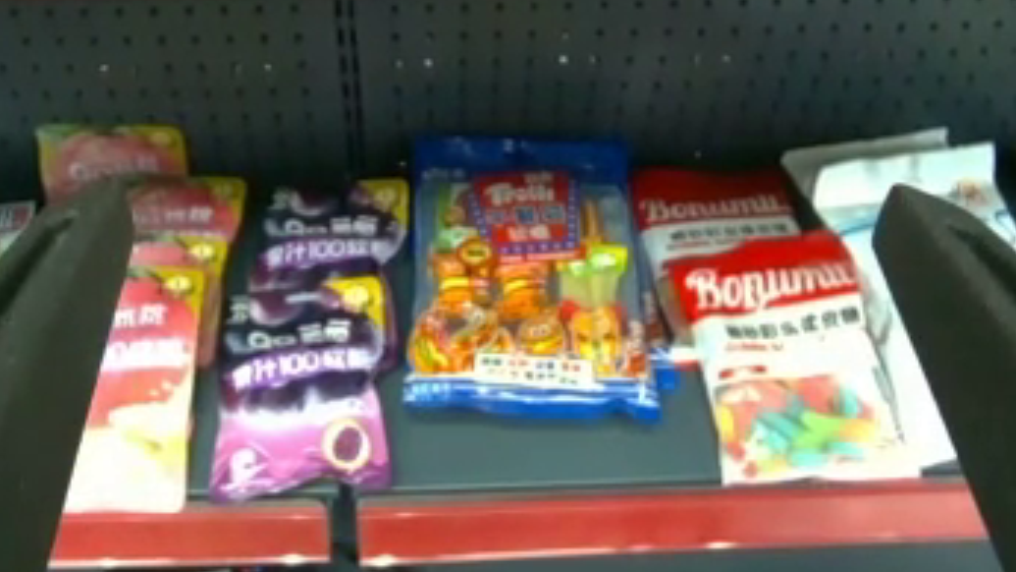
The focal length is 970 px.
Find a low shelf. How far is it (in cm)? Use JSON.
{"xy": [678, 514], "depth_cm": 58.7}
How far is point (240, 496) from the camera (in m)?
0.568
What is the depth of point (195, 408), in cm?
61.3
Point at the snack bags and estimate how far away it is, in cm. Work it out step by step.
Position in the image: (510, 272)
Endpoints: (415, 274), (638, 282)
Apparent size = sqrt((638 - 415)**2 + (282 - 274)**2) = 223 px
Real size ~ 15.1 cm
Depth = focal length * real size / apparent size = 970 * 15.1 / 223 = 65.7 cm
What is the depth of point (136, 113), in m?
0.727
